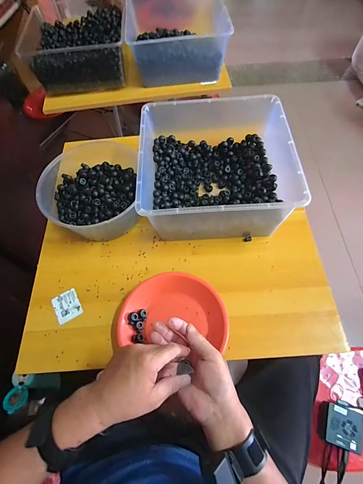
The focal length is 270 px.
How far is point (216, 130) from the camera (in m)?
0.520
